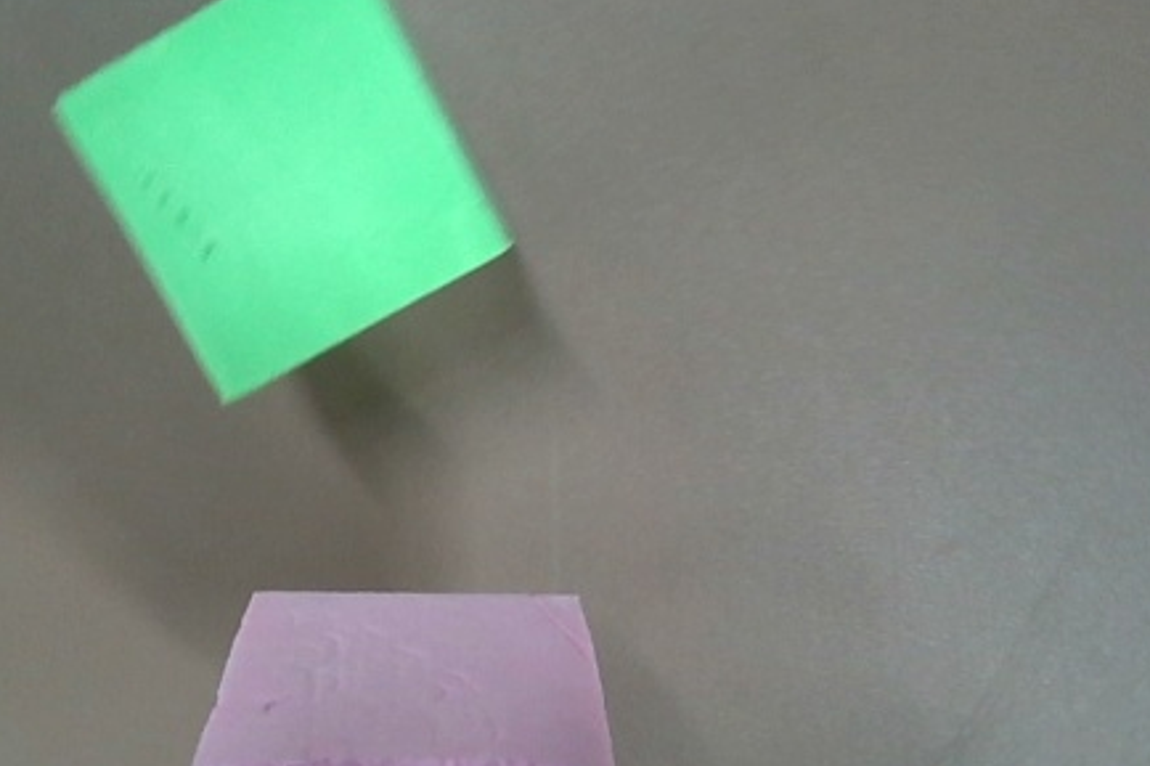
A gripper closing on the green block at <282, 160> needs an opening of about 6 cm.
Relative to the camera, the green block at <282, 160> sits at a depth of 18 cm.
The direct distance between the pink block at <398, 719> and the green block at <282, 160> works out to 10 cm.
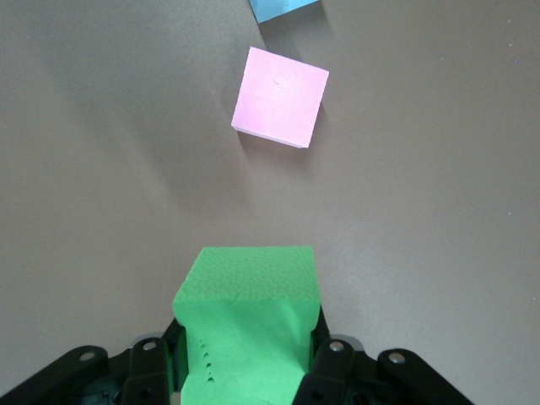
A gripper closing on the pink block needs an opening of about 6 cm.
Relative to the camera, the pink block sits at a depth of 25 cm.
